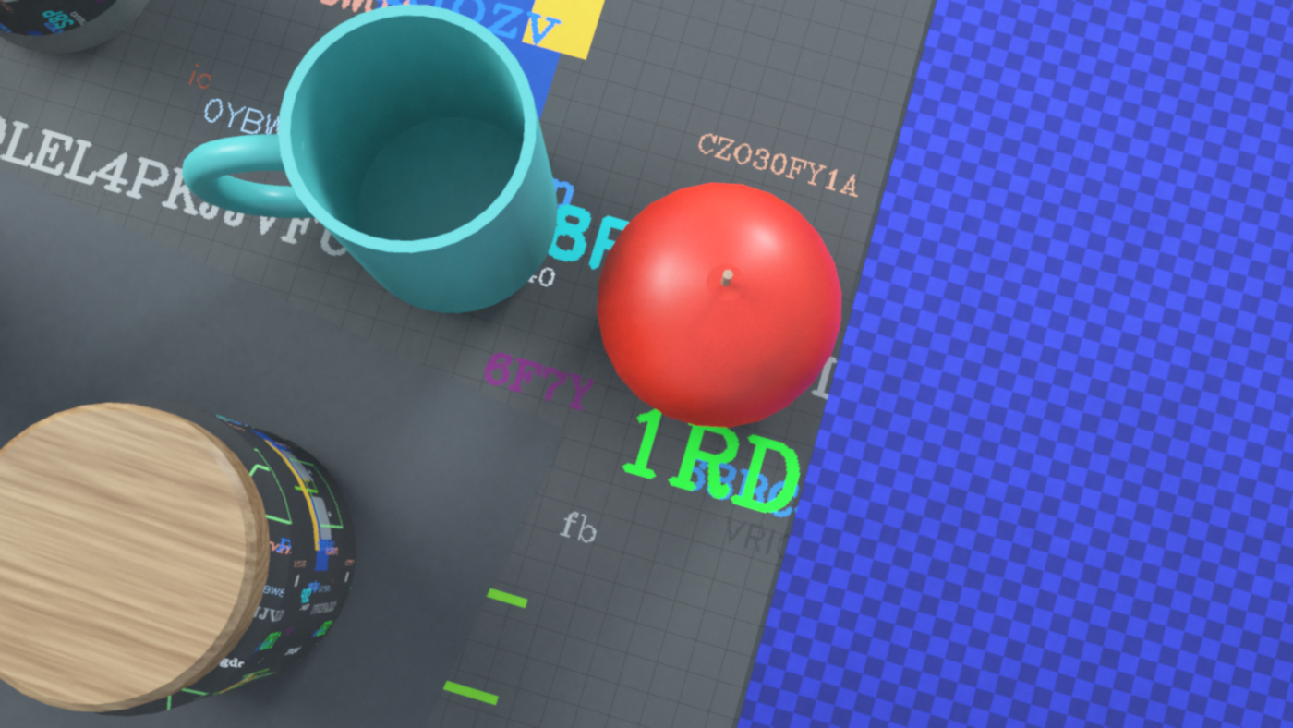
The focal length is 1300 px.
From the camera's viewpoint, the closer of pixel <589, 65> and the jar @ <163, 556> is the jar @ <163, 556>.
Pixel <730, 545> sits 41.0 centimeters from the camera.
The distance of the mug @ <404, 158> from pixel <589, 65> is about 6.9 centimeters.
